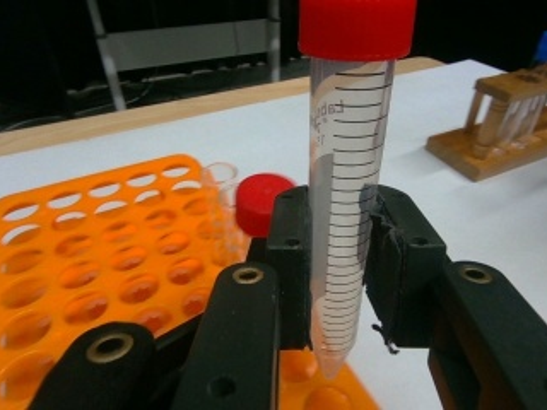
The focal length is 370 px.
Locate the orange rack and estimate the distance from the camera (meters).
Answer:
(70, 274), 0.188 meters

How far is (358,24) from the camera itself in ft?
0.197

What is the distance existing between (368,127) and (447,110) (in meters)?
0.444

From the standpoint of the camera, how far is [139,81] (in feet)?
6.788

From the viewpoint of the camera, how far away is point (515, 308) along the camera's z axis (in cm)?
5.9

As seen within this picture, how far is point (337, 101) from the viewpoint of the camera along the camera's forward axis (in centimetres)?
6.7

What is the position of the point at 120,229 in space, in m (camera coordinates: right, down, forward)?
(-0.084, 0.014, 0.211)

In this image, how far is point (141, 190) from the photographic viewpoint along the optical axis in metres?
0.239

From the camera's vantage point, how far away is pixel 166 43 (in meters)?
1.628

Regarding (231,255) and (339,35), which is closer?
(339,35)

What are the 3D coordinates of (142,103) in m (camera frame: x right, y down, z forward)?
(-0.639, -0.502, 1.876)

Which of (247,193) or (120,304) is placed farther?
(120,304)

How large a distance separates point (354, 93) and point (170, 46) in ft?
5.815

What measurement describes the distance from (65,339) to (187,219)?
0.270 feet

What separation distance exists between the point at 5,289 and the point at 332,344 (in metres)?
0.159

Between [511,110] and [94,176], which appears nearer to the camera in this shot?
[94,176]

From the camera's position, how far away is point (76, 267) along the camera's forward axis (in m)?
0.190

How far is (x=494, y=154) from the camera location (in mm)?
338
